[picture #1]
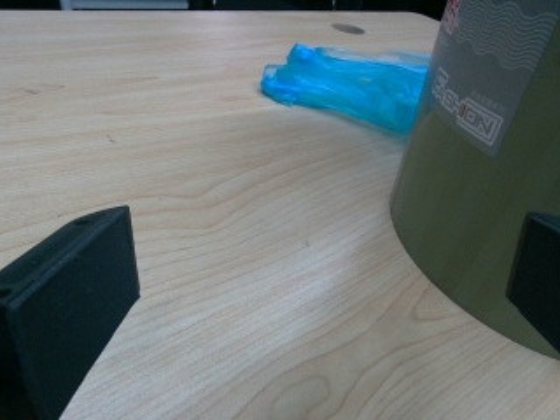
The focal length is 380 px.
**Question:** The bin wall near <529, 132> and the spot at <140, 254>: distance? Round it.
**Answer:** approx. 16 centimetres

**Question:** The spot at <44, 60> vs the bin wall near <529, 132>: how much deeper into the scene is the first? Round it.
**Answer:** approx. 19 centimetres

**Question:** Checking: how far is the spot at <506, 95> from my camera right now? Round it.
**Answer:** approx. 13 centimetres

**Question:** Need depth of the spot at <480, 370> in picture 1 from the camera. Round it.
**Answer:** approx. 15 centimetres

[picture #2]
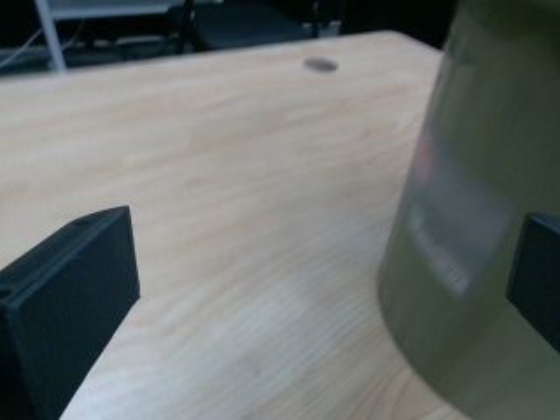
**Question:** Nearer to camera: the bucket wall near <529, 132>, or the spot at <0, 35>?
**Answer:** the bucket wall near <529, 132>

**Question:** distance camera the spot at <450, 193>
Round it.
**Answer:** approx. 16 centimetres

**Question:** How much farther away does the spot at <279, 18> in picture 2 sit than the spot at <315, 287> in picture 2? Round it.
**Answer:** approx. 96 centimetres

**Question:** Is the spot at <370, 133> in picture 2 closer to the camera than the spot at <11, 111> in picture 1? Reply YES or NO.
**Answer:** NO

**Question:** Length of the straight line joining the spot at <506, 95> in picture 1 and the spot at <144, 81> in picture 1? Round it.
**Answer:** approx. 27 centimetres

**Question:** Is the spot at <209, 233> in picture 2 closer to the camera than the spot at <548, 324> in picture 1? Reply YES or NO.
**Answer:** NO

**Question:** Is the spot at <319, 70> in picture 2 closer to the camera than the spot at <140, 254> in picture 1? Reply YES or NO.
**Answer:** NO

